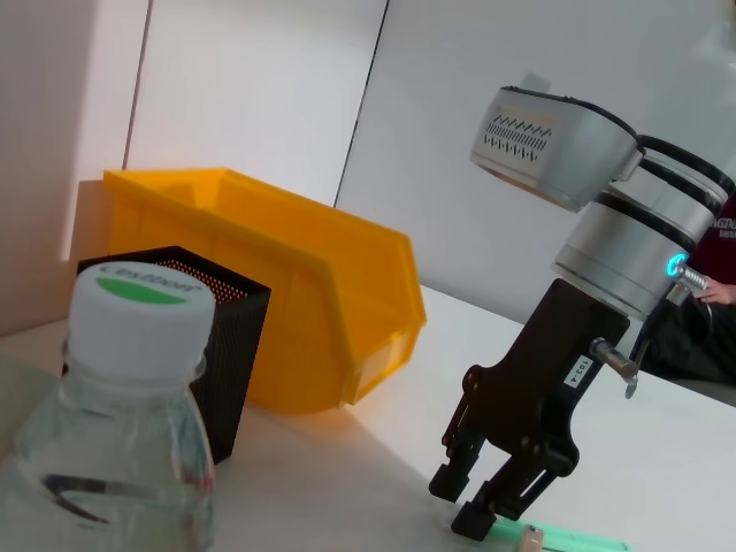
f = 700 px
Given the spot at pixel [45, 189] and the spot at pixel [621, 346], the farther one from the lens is the spot at pixel [621, 346].
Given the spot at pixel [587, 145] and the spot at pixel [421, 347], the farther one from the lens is the spot at pixel [421, 347].
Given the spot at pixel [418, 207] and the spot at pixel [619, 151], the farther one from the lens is the spot at pixel [418, 207].
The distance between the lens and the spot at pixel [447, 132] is 83.6 cm.
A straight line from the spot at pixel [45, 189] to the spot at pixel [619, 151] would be 36.7 cm long.
